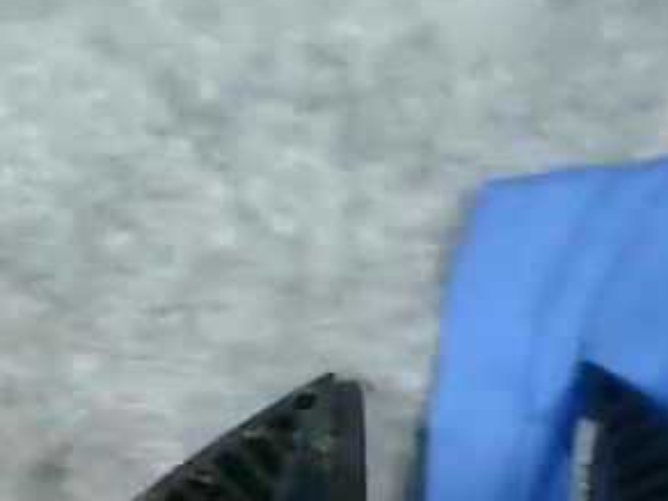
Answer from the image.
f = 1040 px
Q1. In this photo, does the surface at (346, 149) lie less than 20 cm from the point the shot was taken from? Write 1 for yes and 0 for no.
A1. 1

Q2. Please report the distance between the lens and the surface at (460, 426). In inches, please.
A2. 4.6 in

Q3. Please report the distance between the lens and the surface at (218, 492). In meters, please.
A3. 0.107 m

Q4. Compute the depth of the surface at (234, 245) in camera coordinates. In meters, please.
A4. 0.113 m

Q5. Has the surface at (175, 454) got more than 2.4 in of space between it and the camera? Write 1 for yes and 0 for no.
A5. 1

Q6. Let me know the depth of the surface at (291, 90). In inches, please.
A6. 4.1 in

